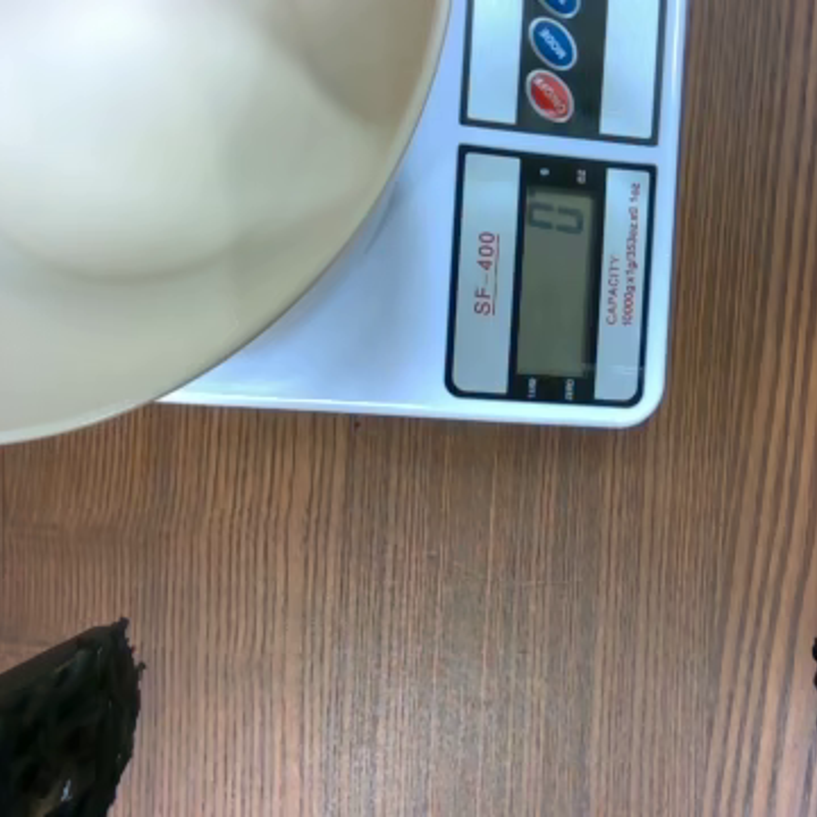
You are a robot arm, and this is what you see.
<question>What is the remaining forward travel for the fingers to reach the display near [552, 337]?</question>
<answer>120 millimeters</answer>
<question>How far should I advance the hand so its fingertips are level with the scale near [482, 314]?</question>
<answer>120 millimeters</answer>
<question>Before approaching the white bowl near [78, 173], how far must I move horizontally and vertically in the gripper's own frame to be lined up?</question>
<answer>left: 101 millimeters, up: 46 millimeters</answer>
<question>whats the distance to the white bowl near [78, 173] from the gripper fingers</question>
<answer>159 millimeters</answer>
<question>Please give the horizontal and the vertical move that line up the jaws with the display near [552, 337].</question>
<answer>right: 16 millimeters, up: 1 millimeter</answer>
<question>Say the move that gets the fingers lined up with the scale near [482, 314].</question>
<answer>left: 4 millimeters, up: 8 millimeters</answer>
